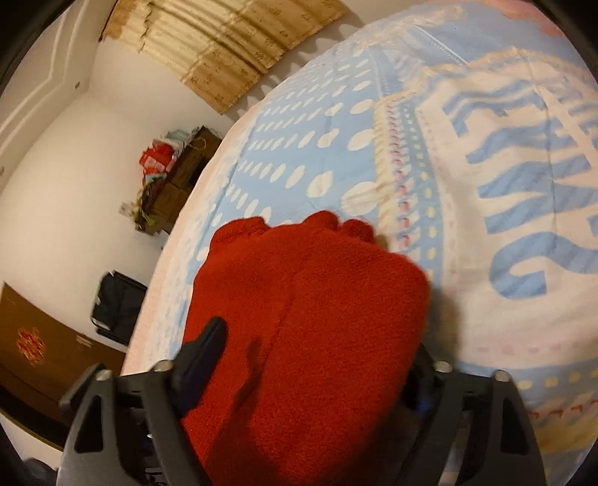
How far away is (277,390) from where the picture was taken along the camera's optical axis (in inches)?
3.24

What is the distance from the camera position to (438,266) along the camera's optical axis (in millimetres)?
93

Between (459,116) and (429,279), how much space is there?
123mm

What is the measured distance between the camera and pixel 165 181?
1.72 metres

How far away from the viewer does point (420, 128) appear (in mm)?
133

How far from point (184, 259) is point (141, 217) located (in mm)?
1791

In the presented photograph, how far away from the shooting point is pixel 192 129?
2.12 metres

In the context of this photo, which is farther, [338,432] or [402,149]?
[402,149]

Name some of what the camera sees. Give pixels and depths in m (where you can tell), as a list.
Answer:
- dark bag (115, 306): 1.539 m
- brown cabinet (40, 347)
- red garment (310, 321): 0.094 m

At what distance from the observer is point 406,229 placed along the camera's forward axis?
11.4 centimetres

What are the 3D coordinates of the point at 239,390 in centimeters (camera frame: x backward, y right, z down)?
(-9.2, -2.9, 6.2)

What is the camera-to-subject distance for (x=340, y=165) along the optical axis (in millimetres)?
182

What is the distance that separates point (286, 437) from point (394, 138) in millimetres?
196

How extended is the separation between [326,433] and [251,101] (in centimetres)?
235.7

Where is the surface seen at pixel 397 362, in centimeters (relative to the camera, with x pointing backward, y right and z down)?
(-6.7, 3.3, 3.5)

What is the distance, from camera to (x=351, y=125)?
7.90 inches

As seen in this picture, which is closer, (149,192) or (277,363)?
(277,363)

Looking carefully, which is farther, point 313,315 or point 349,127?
point 349,127
